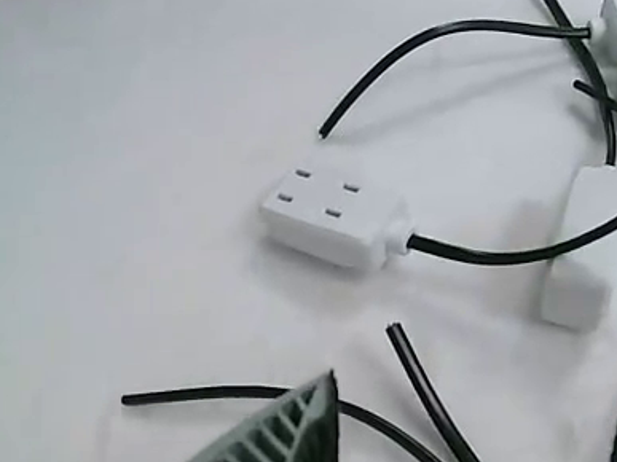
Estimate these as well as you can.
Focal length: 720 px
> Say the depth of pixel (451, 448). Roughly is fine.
21 cm
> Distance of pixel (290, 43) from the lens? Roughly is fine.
34 cm
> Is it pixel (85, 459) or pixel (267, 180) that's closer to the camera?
Pixel (85, 459)
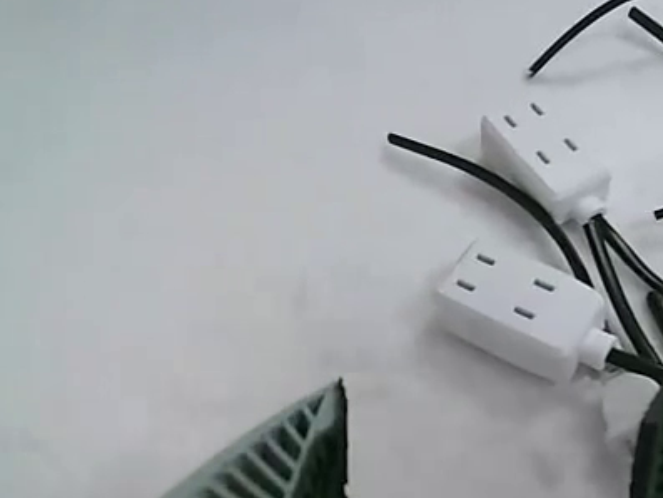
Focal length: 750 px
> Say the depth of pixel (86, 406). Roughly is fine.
27 cm
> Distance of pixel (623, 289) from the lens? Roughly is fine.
25 cm
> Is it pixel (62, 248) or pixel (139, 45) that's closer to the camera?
Pixel (62, 248)
